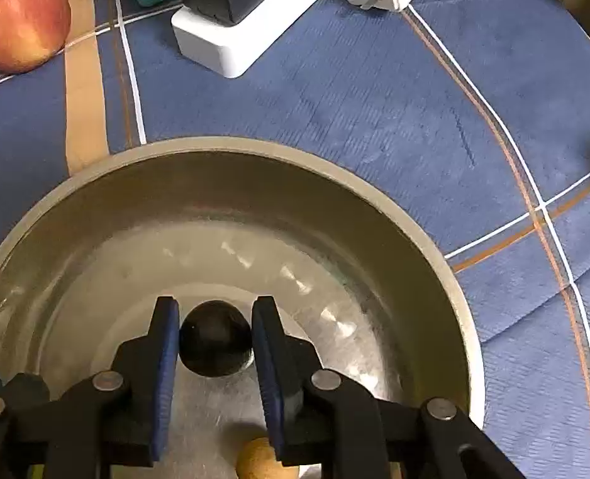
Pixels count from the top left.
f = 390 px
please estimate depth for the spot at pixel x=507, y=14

About 24.0 centimetres.

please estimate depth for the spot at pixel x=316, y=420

About 7.7 centimetres.

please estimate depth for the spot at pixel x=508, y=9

About 24.2 centimetres.

